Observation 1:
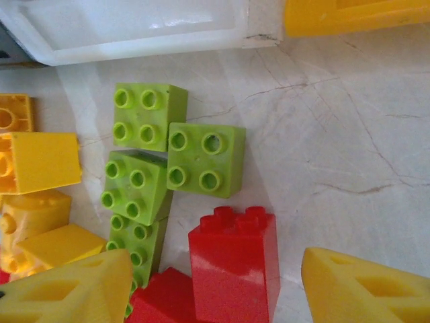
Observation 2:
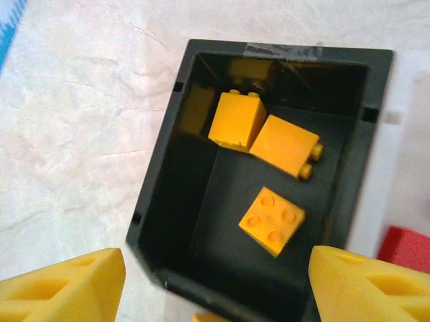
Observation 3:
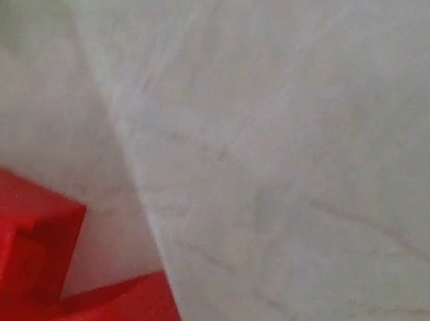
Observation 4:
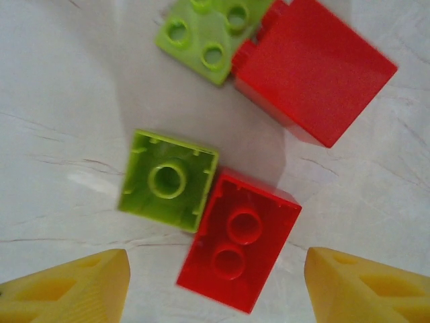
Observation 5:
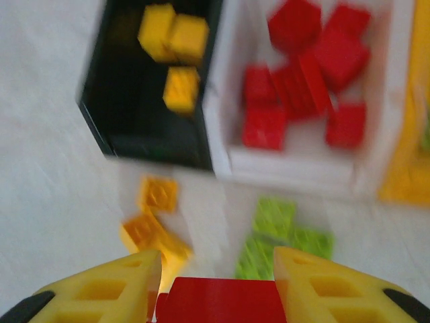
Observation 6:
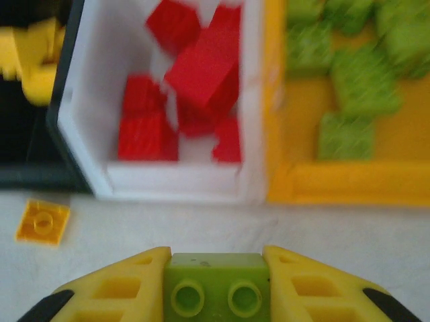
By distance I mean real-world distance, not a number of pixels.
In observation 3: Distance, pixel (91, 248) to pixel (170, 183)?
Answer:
2.8 cm
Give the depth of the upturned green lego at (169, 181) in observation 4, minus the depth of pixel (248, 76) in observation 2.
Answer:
-7.1 cm
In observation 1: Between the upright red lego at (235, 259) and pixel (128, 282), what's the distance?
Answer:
4.0 cm
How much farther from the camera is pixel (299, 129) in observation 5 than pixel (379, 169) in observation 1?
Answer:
12.9 cm
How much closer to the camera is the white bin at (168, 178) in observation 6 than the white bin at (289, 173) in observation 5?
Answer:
2.8 cm
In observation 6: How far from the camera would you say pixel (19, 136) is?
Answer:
25.1 cm
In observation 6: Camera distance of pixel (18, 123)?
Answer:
24.8 cm
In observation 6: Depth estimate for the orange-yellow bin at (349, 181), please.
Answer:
14.4 cm
